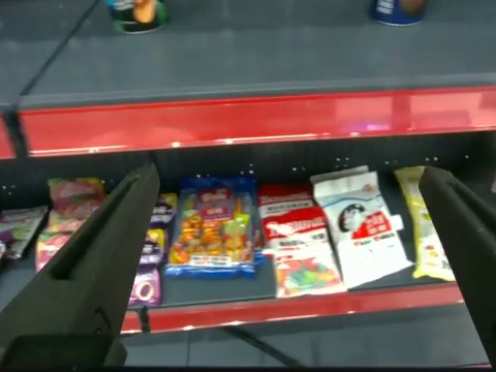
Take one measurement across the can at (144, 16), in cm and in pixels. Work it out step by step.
Actual span ≈ 6.4 cm
Opposite edges: (111, 16), (167, 16)
Apparent span = 167 − 111 = 56 px
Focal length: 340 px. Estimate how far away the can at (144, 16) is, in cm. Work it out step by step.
Depth = focal length × actual span ÷ apparent span = 340 × 6.4 ÷ 56 = 38.9 cm
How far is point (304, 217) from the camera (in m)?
0.666
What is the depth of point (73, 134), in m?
0.303
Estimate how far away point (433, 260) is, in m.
0.627
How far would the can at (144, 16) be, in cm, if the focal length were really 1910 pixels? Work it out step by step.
Depth = focal length × actual span ÷ apparent span = 1910 × 6.4 ÷ 56 = 218.3 cm
